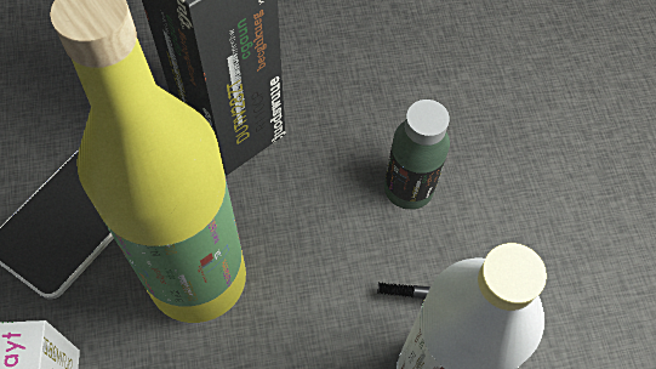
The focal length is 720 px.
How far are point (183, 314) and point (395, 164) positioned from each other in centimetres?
19.4

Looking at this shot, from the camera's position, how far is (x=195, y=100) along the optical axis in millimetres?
533

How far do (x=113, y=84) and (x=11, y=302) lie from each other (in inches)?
12.08

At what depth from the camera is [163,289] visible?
47.7 cm

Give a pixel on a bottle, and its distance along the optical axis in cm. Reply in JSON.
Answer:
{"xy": [473, 331], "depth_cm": 36.6}

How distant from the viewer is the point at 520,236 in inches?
22.86

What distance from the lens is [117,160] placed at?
1.158 ft

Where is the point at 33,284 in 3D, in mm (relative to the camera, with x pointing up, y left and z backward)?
(-76, 223, -543)

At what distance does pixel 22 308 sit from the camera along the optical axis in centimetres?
54.3

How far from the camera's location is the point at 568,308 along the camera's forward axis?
1.812 ft

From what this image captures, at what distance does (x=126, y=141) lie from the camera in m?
0.34

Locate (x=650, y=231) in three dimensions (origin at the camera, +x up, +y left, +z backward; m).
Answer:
(-0.038, -0.266, -0.585)

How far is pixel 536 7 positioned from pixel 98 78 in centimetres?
50.1

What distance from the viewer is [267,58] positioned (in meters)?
0.52
